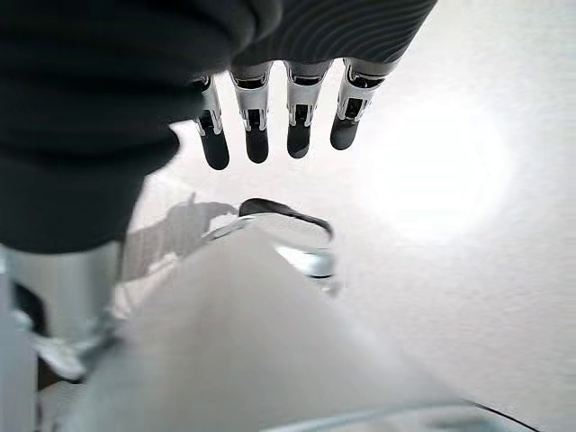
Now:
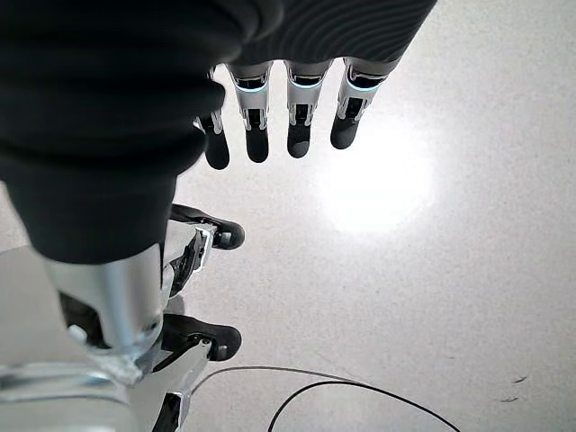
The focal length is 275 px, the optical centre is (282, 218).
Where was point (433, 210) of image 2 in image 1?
[555, 207]
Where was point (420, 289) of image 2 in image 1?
[535, 297]
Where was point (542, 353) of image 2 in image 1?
out of view
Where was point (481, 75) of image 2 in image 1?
out of view
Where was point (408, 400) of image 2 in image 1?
[512, 417]
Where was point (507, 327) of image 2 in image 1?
out of view
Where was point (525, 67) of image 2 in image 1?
out of view
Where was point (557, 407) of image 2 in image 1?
out of view
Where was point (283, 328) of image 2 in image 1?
[372, 328]
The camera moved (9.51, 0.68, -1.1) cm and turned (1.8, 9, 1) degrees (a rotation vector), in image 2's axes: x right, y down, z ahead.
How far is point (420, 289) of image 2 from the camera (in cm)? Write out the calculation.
Same point in image 1: (535, 297)
Lens distortion: small
Without the rotation = (535, 297) rotated by (-1.8, -9, -1) degrees = (468, 293)
Shift in x = 468 − 420 = 48 px
Pixels from centre = 468 − 282 = 186 px
Depth = (focal length × move right − pixels from centre × move ahead) / shift = (275 × 9.51 − 186 × (-1.1)) / 48 = (2615.25 − (-204.6)) / 48 = 2819.85 / 48 = 58.7 cm
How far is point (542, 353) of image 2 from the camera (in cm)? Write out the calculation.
Same point in image 1: out of view, so can't triangulate
Depth by eye ≈ 58.1 cm
